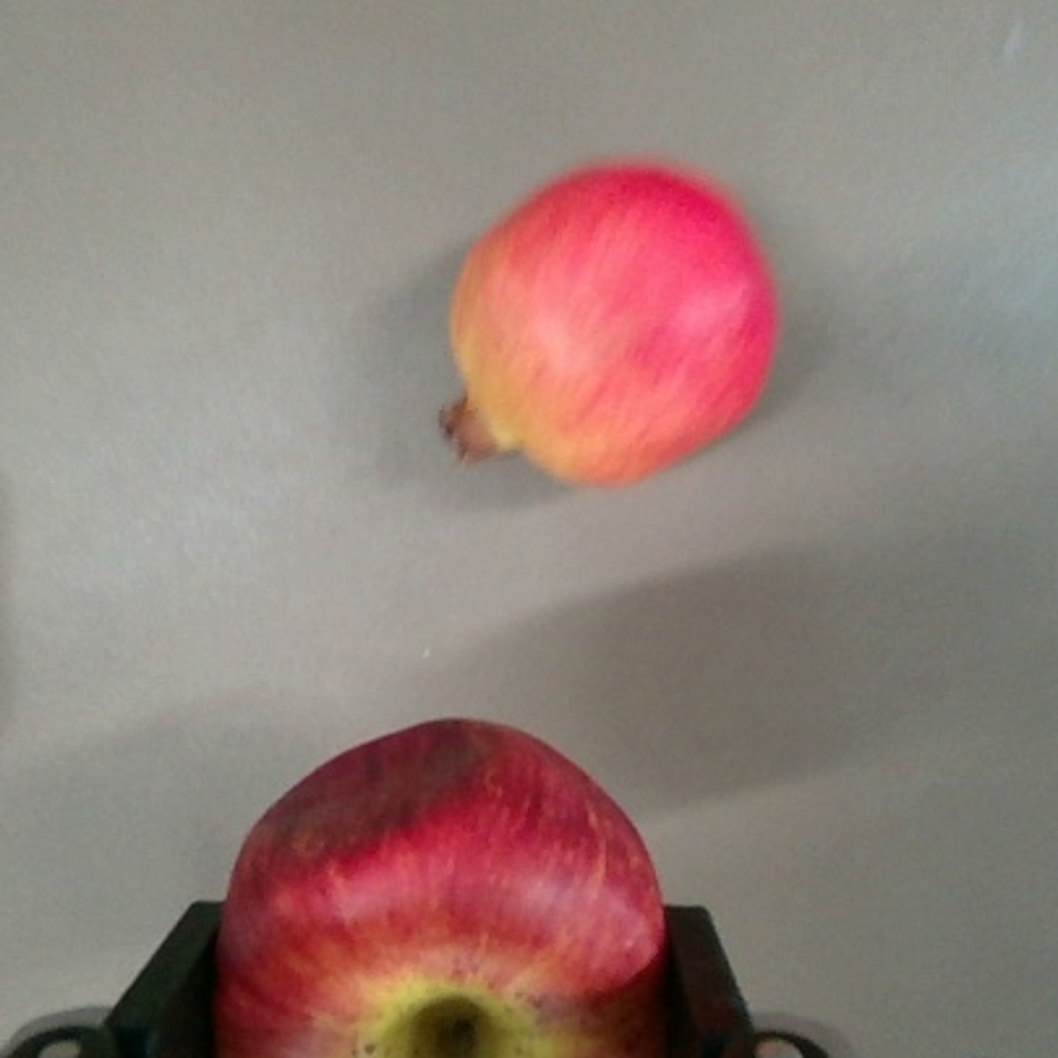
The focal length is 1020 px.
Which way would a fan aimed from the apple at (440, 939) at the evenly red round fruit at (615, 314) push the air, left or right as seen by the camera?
right
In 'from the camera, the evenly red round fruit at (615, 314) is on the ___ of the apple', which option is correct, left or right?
right
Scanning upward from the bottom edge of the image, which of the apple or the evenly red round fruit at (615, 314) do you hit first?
the apple
